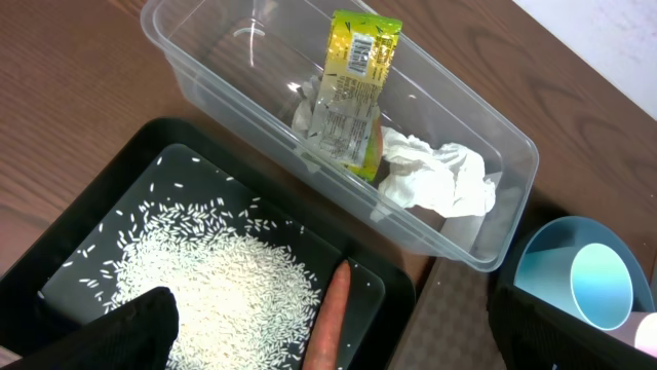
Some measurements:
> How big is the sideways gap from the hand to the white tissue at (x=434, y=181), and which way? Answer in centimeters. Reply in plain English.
The horizontal offset in the image from the tool tip to the white tissue at (x=434, y=181) is 9.5 centimeters right.
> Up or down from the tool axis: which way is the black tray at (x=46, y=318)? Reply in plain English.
In the tool frame, the vertical direction toward the black tray at (x=46, y=318) is down.
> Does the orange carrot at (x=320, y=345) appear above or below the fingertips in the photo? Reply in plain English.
The orange carrot at (x=320, y=345) appears below the fingertips in the photo.
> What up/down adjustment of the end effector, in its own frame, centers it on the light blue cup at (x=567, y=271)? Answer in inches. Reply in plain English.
In the tool frame, the vertical correction needed to align with the light blue cup at (x=567, y=271) is 5.1 inches down.
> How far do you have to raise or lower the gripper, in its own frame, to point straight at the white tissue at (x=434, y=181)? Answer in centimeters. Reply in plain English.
The up/down offset of the white tissue at (x=434, y=181) from the tool axis, in the gripper's frame, is 5.9 centimeters down.
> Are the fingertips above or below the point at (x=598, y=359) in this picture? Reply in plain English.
The fingertips appear above the point at (x=598, y=359) in the picture.
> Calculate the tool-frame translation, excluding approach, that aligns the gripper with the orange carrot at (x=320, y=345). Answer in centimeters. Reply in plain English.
The alignment correction needed for the orange carrot at (x=320, y=345) in the gripper's own frame is 0.8 centimeters left and 17.2 centimeters down.
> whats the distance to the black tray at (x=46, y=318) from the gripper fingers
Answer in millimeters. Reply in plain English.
The separation between the fingertips and the black tray at (x=46, y=318) measures 266 millimeters.
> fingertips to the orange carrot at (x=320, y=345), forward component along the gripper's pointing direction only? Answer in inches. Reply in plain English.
Projected onto the approach axis, the distance from the fingertips to the orange carrot at (x=320, y=345) comes to 4.8 inches.
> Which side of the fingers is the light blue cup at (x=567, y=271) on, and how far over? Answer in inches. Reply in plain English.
The lateral shift required before the jaws line up with the light blue cup at (x=567, y=271) is 8.4 inches right.
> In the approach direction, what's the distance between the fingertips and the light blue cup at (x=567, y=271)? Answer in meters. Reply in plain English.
Depth-wise, along the approach, the light blue cup at (x=567, y=271) lies in front of the fingers by 0.163 meters.
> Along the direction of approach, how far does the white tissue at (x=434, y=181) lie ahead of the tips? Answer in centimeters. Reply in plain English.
Measured along the approach axis, the fingertips are short of the white tissue at (x=434, y=181) by 20.6 centimeters.
